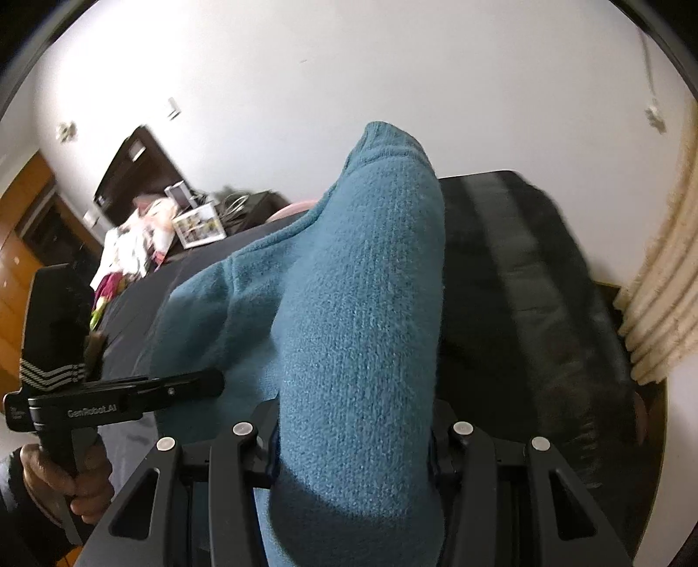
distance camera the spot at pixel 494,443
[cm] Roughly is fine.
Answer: about 7 cm
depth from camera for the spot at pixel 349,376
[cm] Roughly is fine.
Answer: about 8 cm
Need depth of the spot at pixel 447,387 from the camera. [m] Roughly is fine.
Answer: about 0.19 m
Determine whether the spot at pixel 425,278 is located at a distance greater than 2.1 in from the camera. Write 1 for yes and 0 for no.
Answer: 1
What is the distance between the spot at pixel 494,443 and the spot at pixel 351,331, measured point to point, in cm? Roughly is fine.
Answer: about 6 cm
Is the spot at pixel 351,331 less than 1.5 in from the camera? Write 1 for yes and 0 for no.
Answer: 0
